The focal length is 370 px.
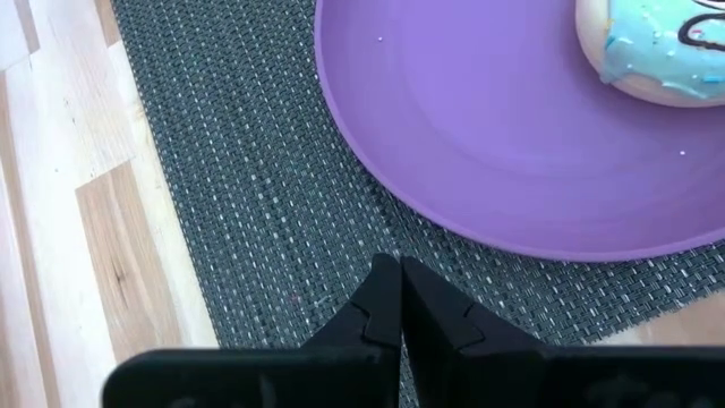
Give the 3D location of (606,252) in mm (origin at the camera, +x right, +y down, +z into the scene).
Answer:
(79, 15, 121)

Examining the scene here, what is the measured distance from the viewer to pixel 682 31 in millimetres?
119

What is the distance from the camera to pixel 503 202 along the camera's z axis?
0.14 m

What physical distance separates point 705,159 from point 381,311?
139 millimetres

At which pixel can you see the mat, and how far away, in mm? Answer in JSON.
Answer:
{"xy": [261, 227], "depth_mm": 177}

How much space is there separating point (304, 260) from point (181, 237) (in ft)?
0.22

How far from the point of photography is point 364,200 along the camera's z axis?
16.7 centimetres

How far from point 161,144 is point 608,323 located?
22.4cm

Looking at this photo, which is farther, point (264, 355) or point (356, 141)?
point (356, 141)

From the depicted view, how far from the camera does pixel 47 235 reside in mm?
202

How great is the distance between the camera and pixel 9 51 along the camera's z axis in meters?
0.23

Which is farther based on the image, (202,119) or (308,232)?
(202,119)

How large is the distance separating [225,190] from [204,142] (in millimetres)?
30

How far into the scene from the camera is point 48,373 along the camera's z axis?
0.19 m

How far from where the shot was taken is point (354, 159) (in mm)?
172

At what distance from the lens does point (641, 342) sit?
0.14 metres

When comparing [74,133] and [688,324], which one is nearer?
[688,324]

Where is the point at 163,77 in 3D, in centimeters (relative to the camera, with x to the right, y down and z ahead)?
(-11.2, -7.2, 20.3)
